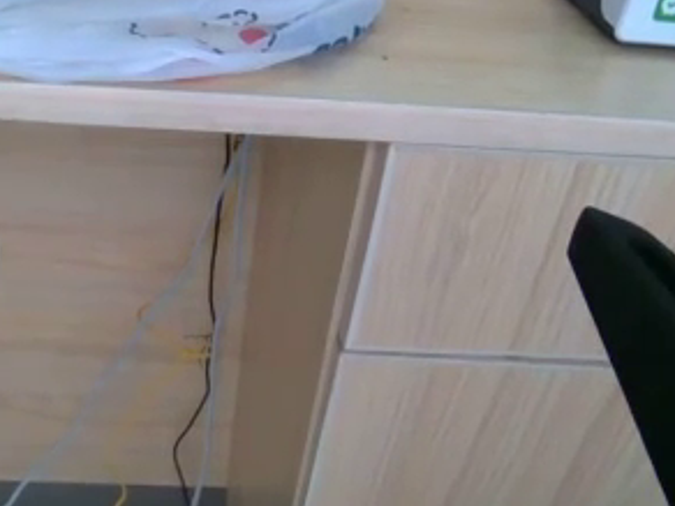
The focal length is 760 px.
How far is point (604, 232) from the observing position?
0.131 metres

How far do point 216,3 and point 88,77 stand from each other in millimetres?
66

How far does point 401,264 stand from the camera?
39.3 cm

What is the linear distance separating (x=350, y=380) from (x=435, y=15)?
20.7 centimetres

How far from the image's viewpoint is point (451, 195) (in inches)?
14.45

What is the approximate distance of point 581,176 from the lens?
369mm

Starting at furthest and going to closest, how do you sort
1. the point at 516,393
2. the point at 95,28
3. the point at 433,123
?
the point at 516,393
the point at 433,123
the point at 95,28

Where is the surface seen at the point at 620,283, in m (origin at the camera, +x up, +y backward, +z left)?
(-0.005, -0.124, -0.043)

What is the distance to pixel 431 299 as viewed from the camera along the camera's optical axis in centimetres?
41.1

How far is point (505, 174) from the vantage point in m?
0.363

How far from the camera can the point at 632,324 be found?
11.9 centimetres

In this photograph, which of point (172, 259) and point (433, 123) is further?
point (172, 259)

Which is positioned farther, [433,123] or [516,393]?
[516,393]

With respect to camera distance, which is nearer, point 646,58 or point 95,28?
point 95,28

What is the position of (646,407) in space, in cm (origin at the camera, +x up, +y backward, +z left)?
(-2.2, -11.5, -4.4)

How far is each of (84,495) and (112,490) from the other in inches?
1.70

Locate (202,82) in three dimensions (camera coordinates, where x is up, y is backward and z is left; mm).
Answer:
(74, -323, 60)

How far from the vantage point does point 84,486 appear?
112.2 cm

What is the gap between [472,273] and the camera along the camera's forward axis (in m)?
0.402

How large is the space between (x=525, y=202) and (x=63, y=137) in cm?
57.9

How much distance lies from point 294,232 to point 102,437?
2.281ft

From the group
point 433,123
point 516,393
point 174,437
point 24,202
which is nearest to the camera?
point 433,123

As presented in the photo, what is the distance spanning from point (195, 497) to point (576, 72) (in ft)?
3.094
